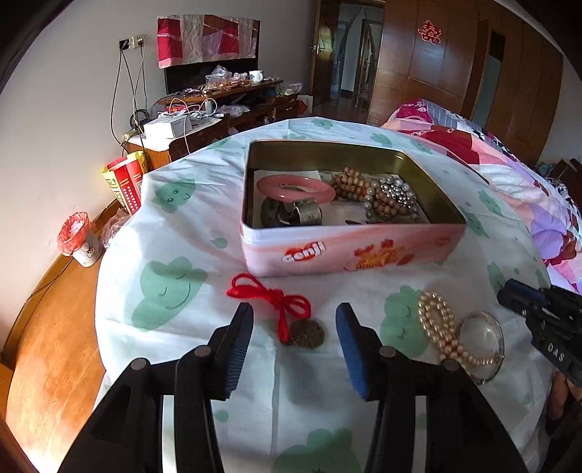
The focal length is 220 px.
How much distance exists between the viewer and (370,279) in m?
0.169

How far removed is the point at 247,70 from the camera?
4.330 ft

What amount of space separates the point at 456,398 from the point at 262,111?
1.709 metres

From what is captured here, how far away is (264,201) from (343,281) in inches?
3.88

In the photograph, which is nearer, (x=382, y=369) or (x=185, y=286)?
(x=382, y=369)

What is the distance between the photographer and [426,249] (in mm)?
167

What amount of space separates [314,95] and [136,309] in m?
3.410

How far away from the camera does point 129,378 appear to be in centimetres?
5.3

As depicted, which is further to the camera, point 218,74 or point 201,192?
point 218,74

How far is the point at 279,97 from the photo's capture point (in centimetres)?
144.8

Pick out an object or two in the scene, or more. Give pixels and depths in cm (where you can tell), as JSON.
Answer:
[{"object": "pink bangle", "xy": [294, 187]}, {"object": "tin", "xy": [349, 251], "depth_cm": 15.5}, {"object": "pale bangle", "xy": [485, 344]}, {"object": "pearls", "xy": [442, 327], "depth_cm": 13.6}, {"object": "coin", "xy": [306, 333], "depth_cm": 13.6}]

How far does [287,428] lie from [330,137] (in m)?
0.395

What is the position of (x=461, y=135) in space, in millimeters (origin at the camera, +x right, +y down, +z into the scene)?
(655, -450, 602)

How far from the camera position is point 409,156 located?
9.36 inches

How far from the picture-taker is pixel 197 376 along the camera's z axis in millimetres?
60

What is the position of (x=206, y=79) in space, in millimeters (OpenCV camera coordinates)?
(-553, -1094, 1034)

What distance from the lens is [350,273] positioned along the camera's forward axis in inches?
6.76

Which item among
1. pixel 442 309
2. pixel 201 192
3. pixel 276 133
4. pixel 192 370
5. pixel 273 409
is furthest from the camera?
pixel 276 133
